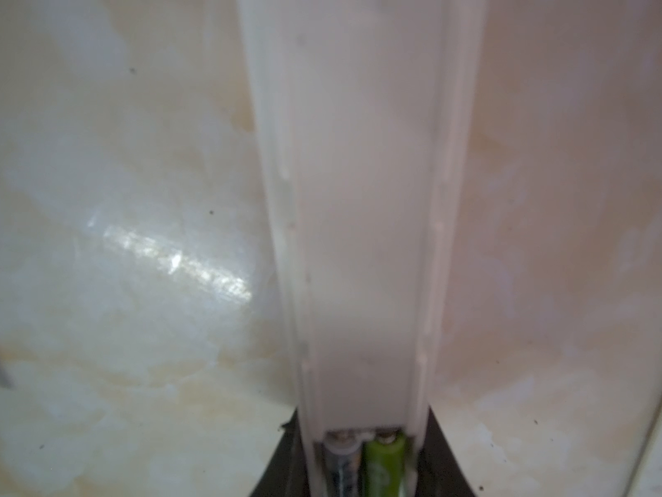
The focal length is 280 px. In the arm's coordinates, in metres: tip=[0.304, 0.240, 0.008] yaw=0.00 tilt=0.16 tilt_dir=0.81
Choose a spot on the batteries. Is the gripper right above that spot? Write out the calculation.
Batteries: pixel (383, 465)
Where the gripper would land: (355, 404)
Gap right in the picture: about 0.003 m
Gap up in the picture: about 0.013 m (as if seen from straight overhead; perspective puts the point's pixel below the landing spot)
Picture right, in the arm's axes = (cos(yaw), sin(yaw)) = (cos(0.00), sin(0.00)) = (1.000, 0.000)
Picture up, in the arm's axes = (-sin(yaw), cos(yaw)) = (0.000, 1.000)
Move = gap right * picture right + gap up * picture up = 0.003 * (1.000, 0.000) + 0.013 * (0.000, 1.000) = (0.003, 0.013) m
Goal = tip + move = (0.304, 0.240) + (0.003, 0.013) = (0.307, 0.253) m
Length of the move = sqrt(0.003^2 + 0.013^2) = 0.013 m
Lined up (within 0.02 m)? 0.013 < 0.02, so yes
